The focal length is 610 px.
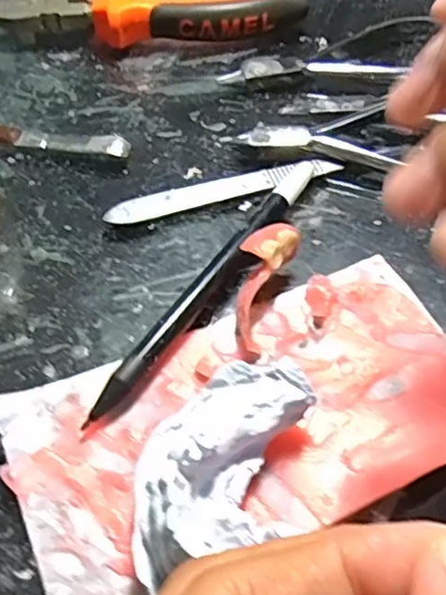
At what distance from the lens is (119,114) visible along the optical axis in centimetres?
28.9

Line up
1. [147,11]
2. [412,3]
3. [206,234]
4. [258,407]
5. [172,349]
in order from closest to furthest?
1. [258,407]
2. [172,349]
3. [206,234]
4. [147,11]
5. [412,3]

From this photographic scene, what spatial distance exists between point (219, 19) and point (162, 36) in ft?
0.100

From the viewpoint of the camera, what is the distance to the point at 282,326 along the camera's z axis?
0.695ft

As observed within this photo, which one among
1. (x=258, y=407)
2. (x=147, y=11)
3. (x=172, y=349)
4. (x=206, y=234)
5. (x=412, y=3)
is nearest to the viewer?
(x=258, y=407)

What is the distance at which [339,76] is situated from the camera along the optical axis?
0.295 m

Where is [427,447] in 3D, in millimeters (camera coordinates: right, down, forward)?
(61, 45, 186)

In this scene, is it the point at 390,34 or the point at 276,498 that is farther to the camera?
the point at 390,34

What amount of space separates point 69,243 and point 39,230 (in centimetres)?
1.5

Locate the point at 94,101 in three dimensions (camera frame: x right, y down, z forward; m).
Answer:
(-0.062, -0.094, 0.293)

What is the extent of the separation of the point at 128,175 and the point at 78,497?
13.9cm

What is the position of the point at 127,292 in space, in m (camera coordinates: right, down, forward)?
(-0.035, -0.002, 0.225)

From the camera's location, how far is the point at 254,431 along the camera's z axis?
0.174 metres

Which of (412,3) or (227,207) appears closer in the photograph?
(227,207)

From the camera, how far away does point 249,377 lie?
0.180m

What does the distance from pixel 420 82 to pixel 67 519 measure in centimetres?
14.5

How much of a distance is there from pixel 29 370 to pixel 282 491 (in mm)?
92

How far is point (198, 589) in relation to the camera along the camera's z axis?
0.094 m

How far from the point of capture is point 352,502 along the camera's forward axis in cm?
17.6

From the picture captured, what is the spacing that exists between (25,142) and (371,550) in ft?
0.754

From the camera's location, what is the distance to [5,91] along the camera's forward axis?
0.976 feet

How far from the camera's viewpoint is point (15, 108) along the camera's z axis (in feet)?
0.950

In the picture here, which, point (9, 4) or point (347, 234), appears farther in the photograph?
point (9, 4)
